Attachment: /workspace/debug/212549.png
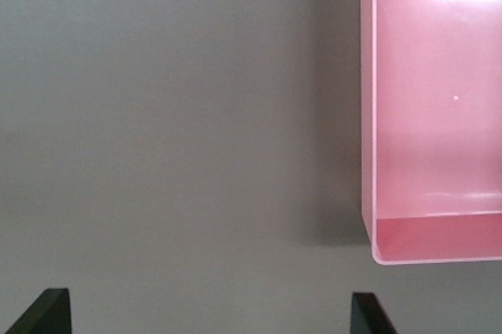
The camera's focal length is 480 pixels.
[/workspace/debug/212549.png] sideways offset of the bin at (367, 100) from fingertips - right by 145 mm
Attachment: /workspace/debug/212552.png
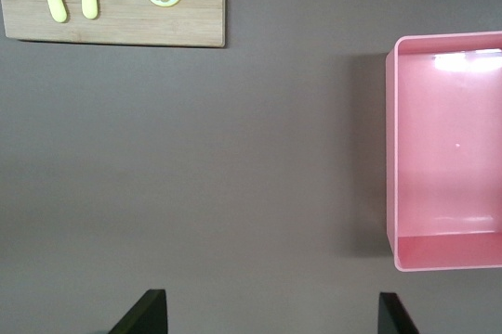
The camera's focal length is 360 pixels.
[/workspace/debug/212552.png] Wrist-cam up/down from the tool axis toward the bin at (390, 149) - up
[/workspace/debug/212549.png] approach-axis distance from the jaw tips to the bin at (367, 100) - 359 mm
